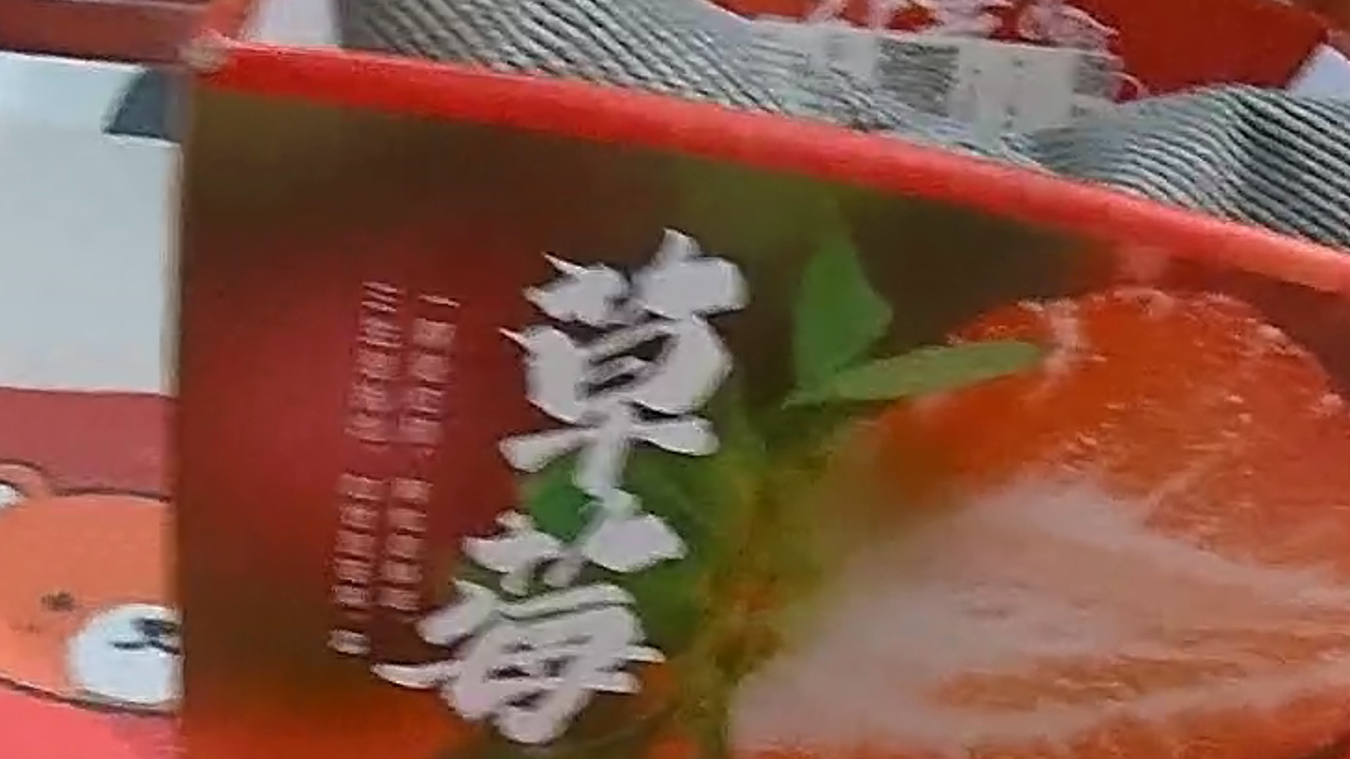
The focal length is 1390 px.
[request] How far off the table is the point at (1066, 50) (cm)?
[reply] ~9.3 cm.
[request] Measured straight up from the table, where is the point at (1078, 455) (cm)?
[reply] ~8.7 cm.
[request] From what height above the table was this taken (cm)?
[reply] ~18.1 cm.
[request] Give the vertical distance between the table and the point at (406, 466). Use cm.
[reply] ~7.2 cm.
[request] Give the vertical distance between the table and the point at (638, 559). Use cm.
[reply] ~6.0 cm.
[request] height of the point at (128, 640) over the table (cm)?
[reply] ~0.0 cm.
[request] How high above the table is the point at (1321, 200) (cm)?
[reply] ~10.1 cm.
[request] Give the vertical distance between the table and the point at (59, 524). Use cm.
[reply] ~0.0 cm.
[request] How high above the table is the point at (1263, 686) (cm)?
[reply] ~4.4 cm.
